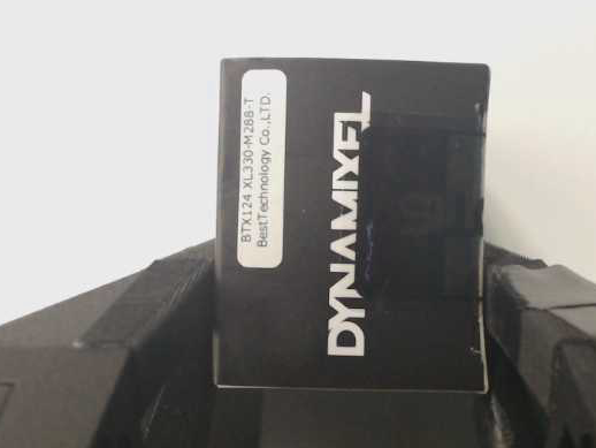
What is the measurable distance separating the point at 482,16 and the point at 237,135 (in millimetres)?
80

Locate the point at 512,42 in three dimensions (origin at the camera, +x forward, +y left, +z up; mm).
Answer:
(183, -53, 45)

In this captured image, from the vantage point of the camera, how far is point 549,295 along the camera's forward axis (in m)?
0.108

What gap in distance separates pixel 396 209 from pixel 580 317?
4.7cm

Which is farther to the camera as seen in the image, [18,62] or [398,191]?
[18,62]

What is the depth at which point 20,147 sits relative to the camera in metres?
0.196

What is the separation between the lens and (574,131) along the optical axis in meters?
0.182

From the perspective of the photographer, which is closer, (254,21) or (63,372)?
(63,372)

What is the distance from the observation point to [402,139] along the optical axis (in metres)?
0.137

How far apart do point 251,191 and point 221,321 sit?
0.025m

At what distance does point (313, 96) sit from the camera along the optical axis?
0.454 ft

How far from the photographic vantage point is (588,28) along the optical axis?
0.596ft

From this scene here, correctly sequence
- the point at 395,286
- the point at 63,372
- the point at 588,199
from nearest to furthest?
1. the point at 63,372
2. the point at 395,286
3. the point at 588,199

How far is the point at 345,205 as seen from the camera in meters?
0.138

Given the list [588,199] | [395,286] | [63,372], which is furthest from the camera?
[588,199]

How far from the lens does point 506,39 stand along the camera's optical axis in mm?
183

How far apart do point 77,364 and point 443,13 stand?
0.136m

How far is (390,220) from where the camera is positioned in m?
0.137

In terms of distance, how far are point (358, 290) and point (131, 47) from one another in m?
0.097

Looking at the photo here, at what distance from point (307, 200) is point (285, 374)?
3.2 cm

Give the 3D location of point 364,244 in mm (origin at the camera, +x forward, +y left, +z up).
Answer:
(137, -12, -4)

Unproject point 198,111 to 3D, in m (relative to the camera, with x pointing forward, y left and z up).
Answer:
(0.191, 0.025, 0.029)

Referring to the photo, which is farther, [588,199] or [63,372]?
[588,199]
